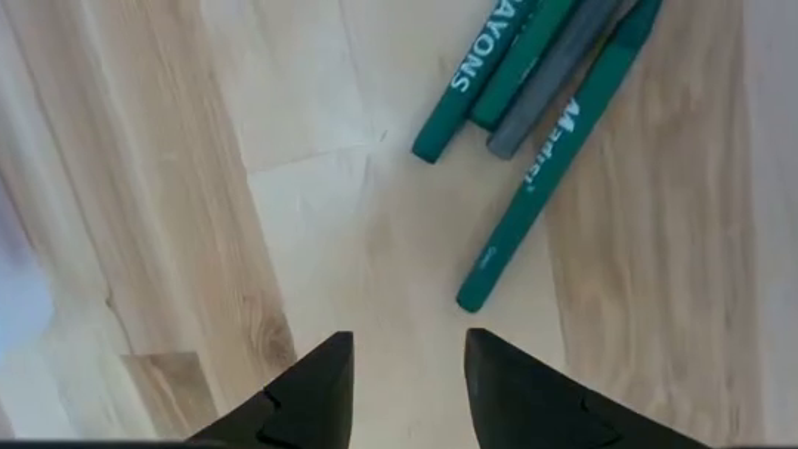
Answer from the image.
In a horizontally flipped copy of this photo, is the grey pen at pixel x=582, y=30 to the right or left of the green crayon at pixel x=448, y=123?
Left.
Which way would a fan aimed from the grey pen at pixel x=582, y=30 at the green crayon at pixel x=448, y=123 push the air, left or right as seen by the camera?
Left.
